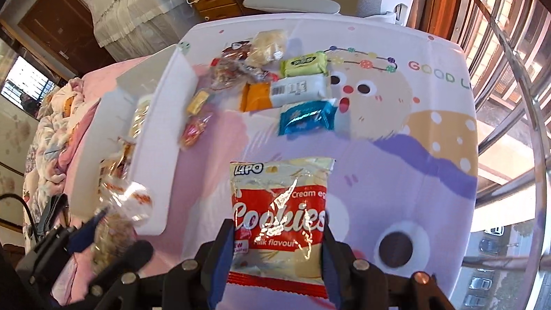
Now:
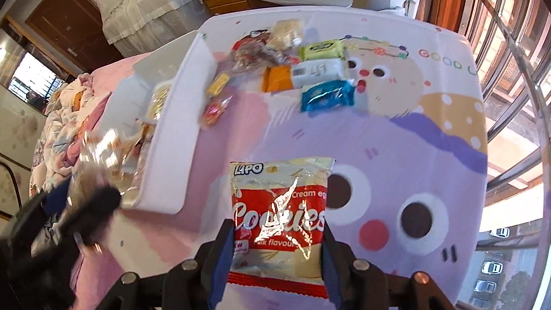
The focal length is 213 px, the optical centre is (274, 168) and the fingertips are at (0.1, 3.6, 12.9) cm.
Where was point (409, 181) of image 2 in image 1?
[390, 209]
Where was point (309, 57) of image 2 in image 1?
[289, 73]
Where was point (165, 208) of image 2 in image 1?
[148, 229]
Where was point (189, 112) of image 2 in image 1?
[168, 132]
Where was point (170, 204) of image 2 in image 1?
[153, 225]
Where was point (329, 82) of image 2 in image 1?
[309, 103]
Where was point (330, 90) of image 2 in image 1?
[309, 113]
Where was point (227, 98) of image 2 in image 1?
[207, 117]
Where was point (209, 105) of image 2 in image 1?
[188, 124]
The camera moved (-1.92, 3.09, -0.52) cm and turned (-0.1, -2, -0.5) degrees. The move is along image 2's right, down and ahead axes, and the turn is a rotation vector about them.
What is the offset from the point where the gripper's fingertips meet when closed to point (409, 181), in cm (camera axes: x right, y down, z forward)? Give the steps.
Match in image 1: (390, 209)
Lens distortion: too large to triangulate
Depth by eye ≈ 20.5 cm
Right of the camera ≈ 15.1 cm
Down from the camera ≈ 1.4 cm
From the fingertips = (right, down, depth) - fingertips = (15.1, 1.4, 20.5) - (0.1, 3.6, 12.9) = (15.0, -2.2, 7.6) cm
Between the fingers? no
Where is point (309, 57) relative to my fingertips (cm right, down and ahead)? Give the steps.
Match in image 1: (289, 73)
Lens distortion: too large to triangulate
Depth by eye ≈ 28.6 cm
Right of the camera ≈ 5.1 cm
Down from the camera ≈ -16.7 cm
From the fingertips = (right, down, depth) - fingertips = (5.1, -16.7, 28.6) - (0.1, 3.6, 12.9) = (5.0, -20.3, 15.7) cm
Between the fingers? no
